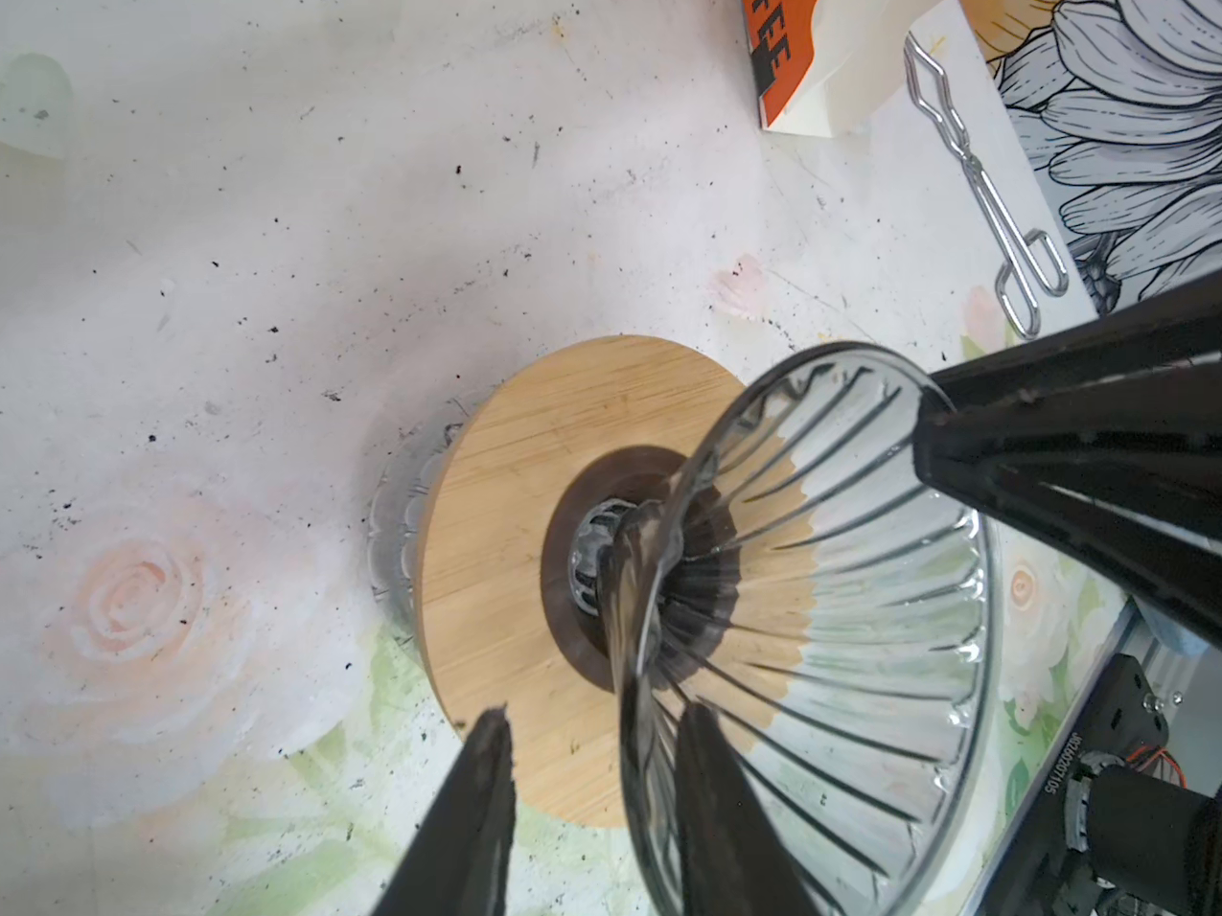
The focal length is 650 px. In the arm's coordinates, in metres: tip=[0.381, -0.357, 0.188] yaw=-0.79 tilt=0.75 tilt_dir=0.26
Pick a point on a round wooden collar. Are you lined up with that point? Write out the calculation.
Round wooden collar: at (496, 543)
Spot straight below the gripper: (475, 655)
Error right in the image ~ 0.005 m
Error up in the image ~ 0.023 m
Image right, in the arm's axes = (cos(yaw), sin(yaw)) = (cos(-0.79), sin(-0.79)) = (0.704, -0.710)
Image up, in the arm's axes = (-sin(yaw), cos(yaw)) = (0.710, 0.704)
Move = error right * image right + error up * image up = 0.005 * (0.704, -0.710) + 0.023 * (0.710, 0.704) = (0.020, 0.013) m
New position = tip + move = (0.381, -0.357) + (0.020, 0.013) = (0.401, -0.344) m
Distance to move = sqrt(0.020**2 + 0.013**2) = 0.024 m
Lined up (within 0.02 m)? 0.024 >= 0.02, so no
